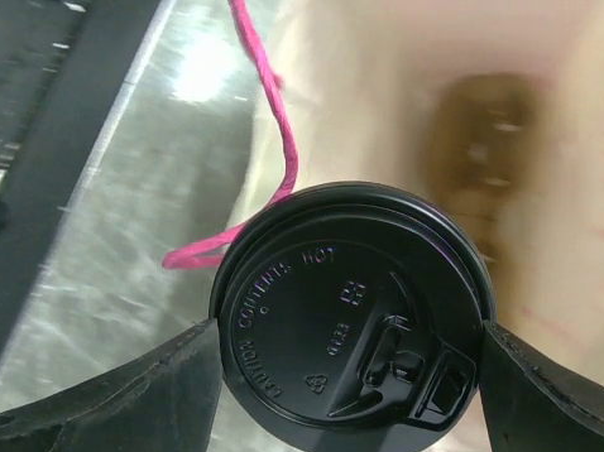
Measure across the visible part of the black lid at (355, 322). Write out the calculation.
Actual size ≈ 7.8 cm
Edge pixels: (213, 286), (479, 354)
Apparent size = √((479 − 213)² + (354 − 286)²) = 275 px
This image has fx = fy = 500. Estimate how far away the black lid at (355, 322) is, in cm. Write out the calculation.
Depth = focal length × actual size ÷ apparent size = 500 × 7.8 ÷ 275 = 14.2 cm
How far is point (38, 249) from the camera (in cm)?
29.2
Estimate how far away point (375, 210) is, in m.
0.136
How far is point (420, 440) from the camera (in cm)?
14.5
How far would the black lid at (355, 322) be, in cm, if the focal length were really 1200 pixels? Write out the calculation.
Depth = focal length × actual size ÷ apparent size = 1200 × 7.8 ÷ 275 = 34.0 cm
